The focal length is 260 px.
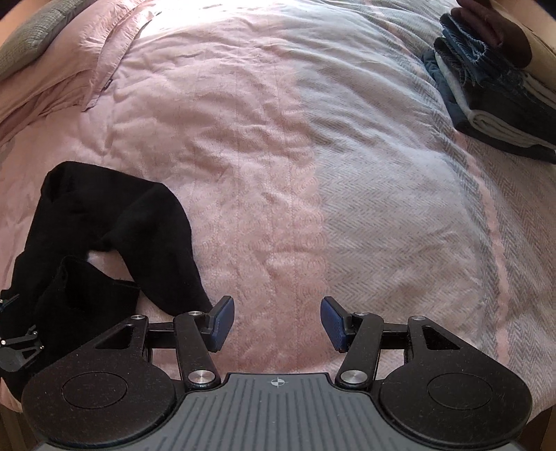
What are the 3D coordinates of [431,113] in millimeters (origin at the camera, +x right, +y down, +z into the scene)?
(245, -196, 316)

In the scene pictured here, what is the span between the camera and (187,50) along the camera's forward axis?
1.313 feet

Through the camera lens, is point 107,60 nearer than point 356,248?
No

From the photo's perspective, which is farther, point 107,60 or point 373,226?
point 107,60

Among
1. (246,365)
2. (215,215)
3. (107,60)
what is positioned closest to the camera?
(246,365)

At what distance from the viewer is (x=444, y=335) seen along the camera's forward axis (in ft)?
0.23

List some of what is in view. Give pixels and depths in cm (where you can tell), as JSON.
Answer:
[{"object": "pale herringbone blanket", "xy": [399, 190], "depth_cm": 28.1}, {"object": "grey pillow", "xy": [24, 38]}]

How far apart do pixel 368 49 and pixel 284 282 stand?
0.44 m

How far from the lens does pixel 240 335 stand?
0.26 meters

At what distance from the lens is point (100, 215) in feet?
1.03

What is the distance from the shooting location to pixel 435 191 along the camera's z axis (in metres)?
0.28

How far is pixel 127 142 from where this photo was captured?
1.137ft

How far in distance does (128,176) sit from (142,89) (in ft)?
0.64

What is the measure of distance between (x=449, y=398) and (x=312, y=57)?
1.562 feet

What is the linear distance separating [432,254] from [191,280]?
0.27 m

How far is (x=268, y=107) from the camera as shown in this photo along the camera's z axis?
0.34 meters

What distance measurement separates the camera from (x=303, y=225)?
283mm

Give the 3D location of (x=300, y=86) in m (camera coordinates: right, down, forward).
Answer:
(0.040, -0.233, 0.345)
